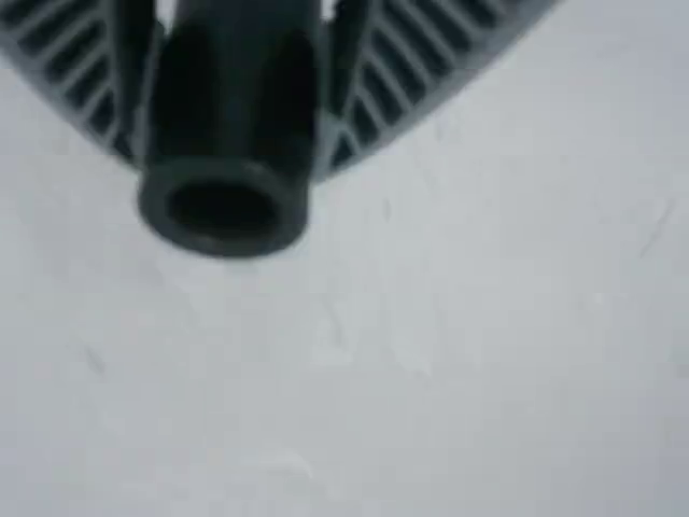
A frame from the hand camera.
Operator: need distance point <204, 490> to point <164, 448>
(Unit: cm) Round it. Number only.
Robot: 3
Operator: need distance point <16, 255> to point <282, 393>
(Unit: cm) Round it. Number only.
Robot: 10
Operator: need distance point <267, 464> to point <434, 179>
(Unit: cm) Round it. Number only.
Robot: 14
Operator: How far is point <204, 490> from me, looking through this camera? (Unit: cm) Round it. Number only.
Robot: 21
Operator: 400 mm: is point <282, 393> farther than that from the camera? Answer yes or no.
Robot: no
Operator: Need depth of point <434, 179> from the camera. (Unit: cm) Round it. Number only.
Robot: 16
